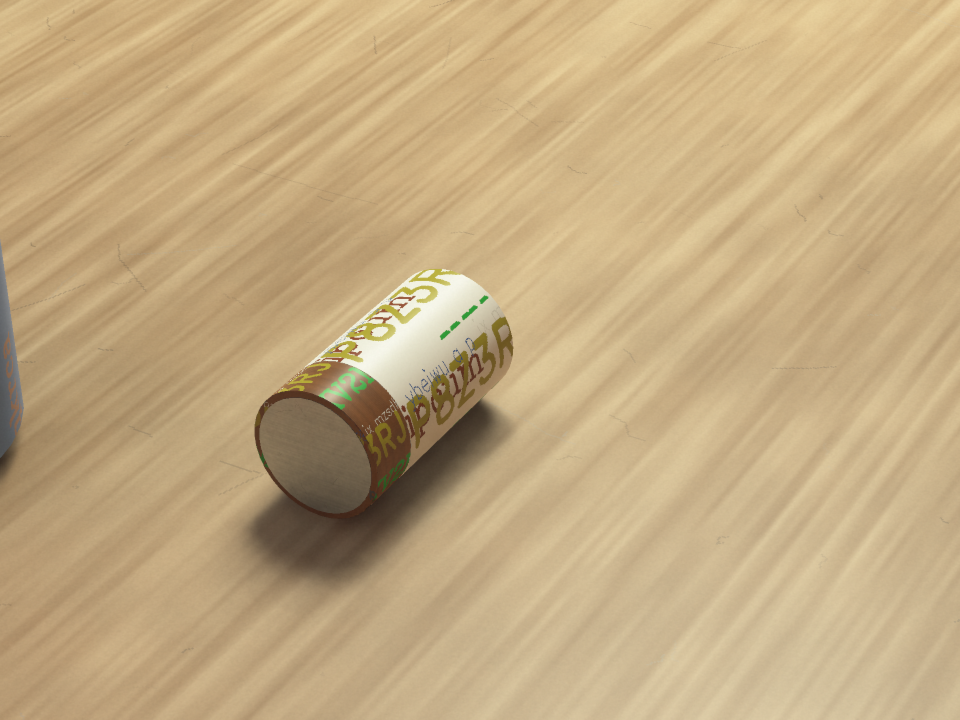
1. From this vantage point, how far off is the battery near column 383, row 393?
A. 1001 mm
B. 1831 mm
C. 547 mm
C
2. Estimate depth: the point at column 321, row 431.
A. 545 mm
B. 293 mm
A
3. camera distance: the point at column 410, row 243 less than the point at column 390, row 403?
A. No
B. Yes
A
